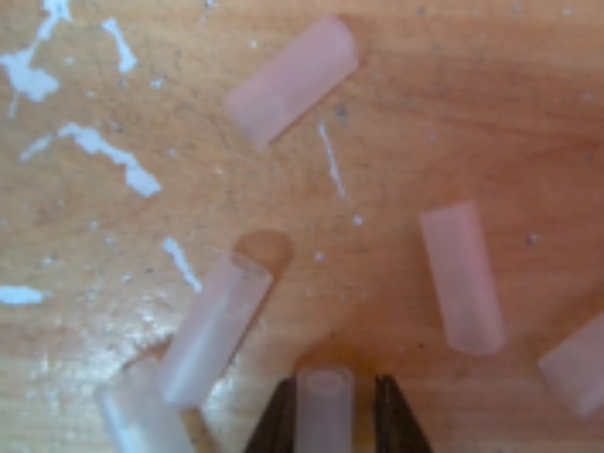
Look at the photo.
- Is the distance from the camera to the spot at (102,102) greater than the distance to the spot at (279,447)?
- yes
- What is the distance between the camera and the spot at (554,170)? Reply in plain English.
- The camera is 9 cm from the spot at (554,170).
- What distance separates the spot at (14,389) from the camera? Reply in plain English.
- It's about 11 cm away.
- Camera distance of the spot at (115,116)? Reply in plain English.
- Close to 10 cm.
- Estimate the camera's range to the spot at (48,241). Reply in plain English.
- Its depth is about 11 cm.
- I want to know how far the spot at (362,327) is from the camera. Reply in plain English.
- The spot at (362,327) sits about 10 cm away.
